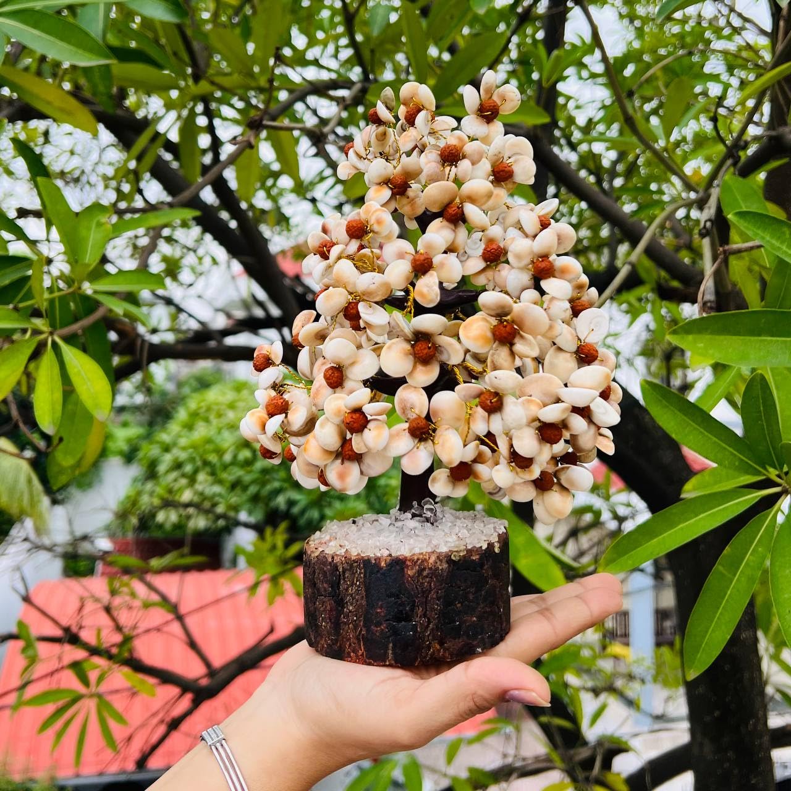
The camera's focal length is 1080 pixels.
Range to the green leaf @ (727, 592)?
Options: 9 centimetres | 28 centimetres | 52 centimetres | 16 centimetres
52 centimetres

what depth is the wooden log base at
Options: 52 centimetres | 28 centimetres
52 centimetres

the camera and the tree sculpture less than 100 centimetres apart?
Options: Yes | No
Yes

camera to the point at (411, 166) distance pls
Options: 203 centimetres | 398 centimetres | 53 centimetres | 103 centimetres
53 centimetres

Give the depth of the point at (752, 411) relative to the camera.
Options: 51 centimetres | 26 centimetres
51 centimetres

